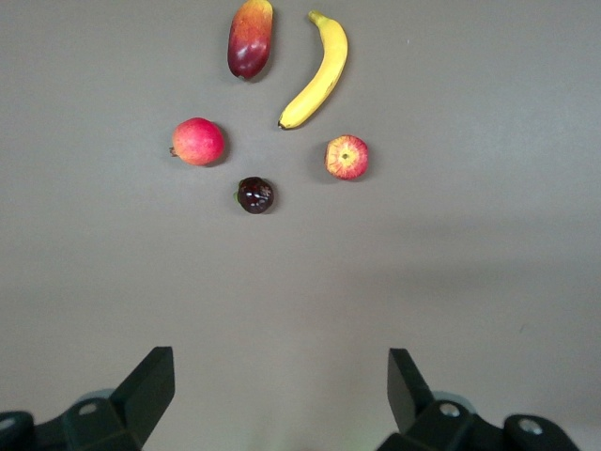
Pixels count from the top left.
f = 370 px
In the camera's view, would moving the gripper a little to the left bring it sideways nearer to the apple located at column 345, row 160?
a) yes b) no
b

To make more packing room between the gripper and the apple, which direction should the apple be pushed, as seen from the camera, right or left?
a) left b) right
b

When the gripper slides sideways to push the small dark fruit located at column 255, row 193, which side of the gripper leads, left or right, from the camera's view?
a) left b) right
a

